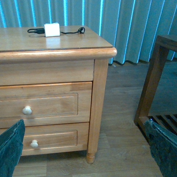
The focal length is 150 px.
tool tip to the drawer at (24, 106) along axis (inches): 10.3
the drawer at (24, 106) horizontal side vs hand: left
